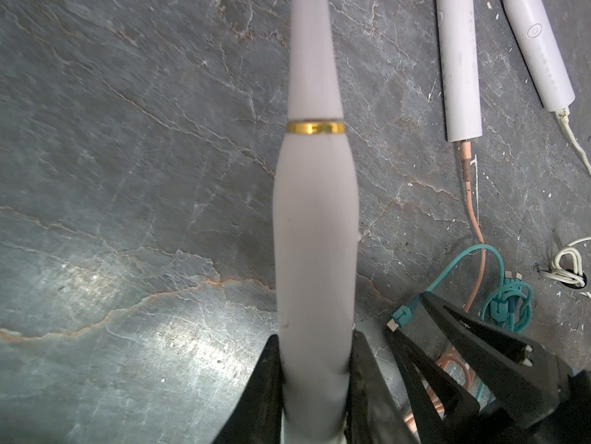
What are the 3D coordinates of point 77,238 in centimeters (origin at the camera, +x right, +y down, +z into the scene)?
(-9.5, 0.6, 11.9)

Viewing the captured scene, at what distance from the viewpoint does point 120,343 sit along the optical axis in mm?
129

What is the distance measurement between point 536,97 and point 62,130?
1.286 feet

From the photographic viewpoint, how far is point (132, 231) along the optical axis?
0.126m

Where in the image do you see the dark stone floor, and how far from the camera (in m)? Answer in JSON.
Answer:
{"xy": [115, 231], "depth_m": 0.123}

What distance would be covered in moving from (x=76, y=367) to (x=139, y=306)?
33 mm

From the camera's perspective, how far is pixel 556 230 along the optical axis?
0.926 ft

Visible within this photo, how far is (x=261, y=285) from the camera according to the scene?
15.2 cm

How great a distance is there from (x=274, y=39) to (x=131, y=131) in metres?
0.089

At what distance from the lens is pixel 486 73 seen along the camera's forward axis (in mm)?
209

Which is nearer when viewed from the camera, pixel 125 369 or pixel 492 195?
pixel 125 369

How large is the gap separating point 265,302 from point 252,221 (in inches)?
1.84

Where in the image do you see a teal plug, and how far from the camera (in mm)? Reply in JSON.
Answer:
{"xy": [400, 317], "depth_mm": 188}

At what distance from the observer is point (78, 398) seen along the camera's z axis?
12.5 centimetres

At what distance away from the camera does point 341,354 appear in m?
0.071

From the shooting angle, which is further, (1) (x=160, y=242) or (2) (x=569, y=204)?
(2) (x=569, y=204)

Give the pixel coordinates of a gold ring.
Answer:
(315, 128)

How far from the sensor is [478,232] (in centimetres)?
21.9

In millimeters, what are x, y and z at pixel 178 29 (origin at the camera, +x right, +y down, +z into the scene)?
(-57, -89, 123)

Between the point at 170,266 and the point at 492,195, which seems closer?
the point at 170,266
